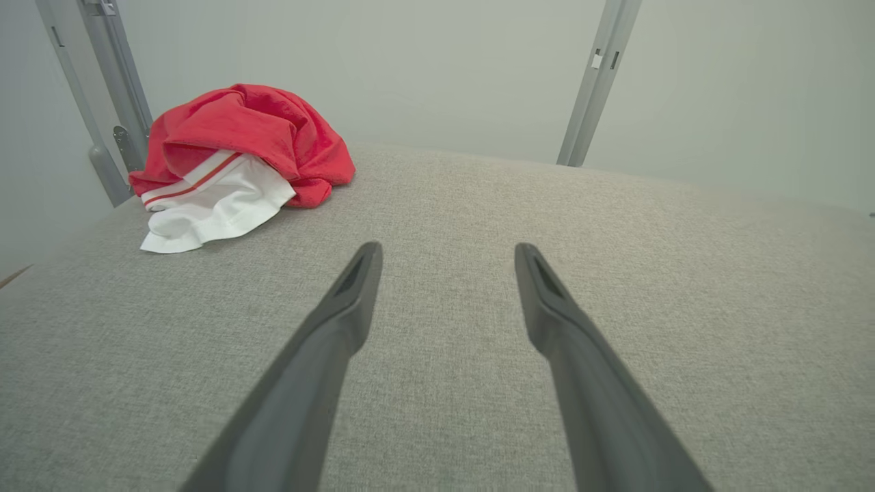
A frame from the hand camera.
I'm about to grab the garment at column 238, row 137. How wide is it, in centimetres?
11.4 cm.
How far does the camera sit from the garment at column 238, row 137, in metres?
0.232 m.
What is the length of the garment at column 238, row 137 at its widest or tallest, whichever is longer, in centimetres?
17.5 cm.
